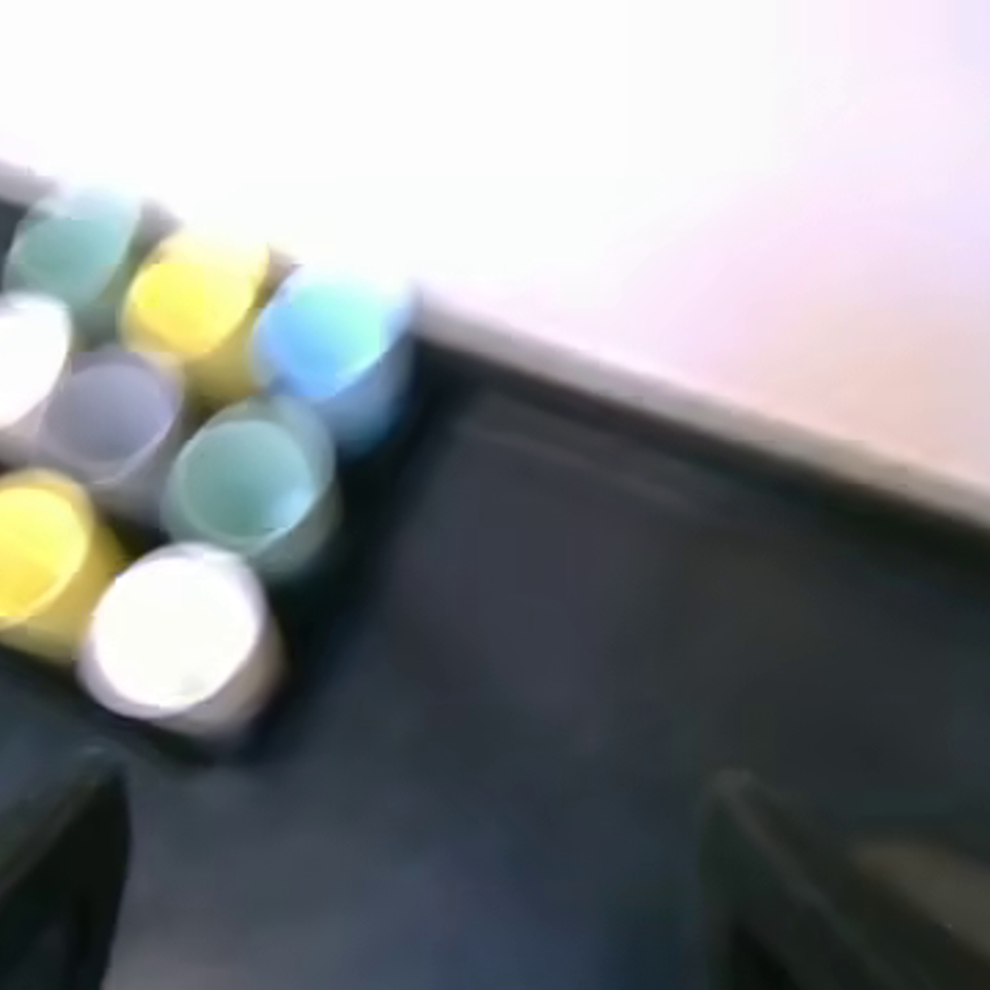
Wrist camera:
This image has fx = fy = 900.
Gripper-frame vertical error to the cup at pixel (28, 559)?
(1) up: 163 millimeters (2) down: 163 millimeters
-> (2)
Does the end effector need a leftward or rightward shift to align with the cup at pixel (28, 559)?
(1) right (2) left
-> (2)
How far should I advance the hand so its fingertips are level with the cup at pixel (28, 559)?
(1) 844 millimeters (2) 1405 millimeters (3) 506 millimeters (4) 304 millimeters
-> (4)
